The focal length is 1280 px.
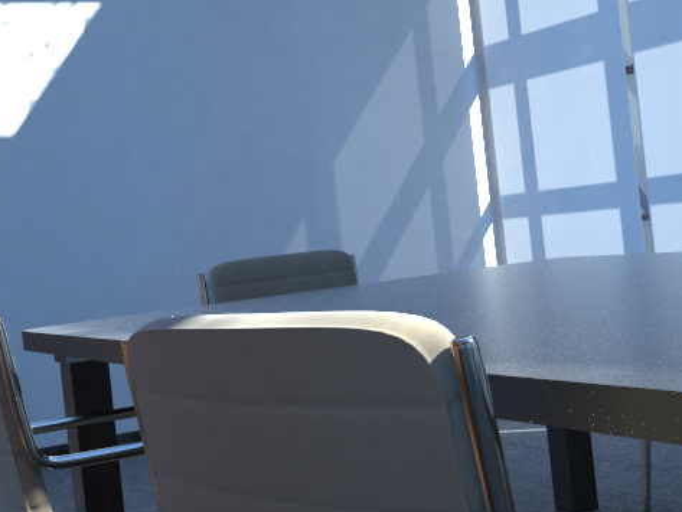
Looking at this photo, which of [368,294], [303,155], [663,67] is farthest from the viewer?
[303,155]

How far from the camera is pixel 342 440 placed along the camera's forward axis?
43.8 inches

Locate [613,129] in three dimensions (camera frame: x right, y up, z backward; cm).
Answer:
(138, 64, -639)

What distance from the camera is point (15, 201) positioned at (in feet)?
20.3

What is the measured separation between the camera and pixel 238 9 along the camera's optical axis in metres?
6.75

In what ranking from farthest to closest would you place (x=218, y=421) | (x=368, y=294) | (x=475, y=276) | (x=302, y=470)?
(x=475, y=276), (x=368, y=294), (x=218, y=421), (x=302, y=470)

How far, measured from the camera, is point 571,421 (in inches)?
52.1

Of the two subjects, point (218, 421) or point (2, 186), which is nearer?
point (218, 421)

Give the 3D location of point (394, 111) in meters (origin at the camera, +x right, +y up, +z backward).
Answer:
(0.30, 0.81, -7.16)

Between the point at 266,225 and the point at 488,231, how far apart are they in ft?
4.62

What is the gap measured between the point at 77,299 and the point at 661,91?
3.00 m

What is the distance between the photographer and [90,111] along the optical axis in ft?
20.9

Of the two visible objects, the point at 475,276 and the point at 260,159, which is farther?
the point at 260,159

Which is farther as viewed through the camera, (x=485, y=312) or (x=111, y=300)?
(x=111, y=300)

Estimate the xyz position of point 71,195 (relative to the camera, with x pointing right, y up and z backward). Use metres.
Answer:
(-1.31, 0.30, -6.32)

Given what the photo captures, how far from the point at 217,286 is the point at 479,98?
148 inches

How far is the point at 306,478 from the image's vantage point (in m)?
1.16

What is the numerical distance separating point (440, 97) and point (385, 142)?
1.50 ft

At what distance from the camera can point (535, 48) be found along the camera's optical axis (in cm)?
690

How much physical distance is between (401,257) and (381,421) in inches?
240

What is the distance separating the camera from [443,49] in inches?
288

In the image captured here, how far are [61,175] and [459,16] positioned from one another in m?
2.52

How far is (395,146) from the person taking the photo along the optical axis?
7162 millimetres
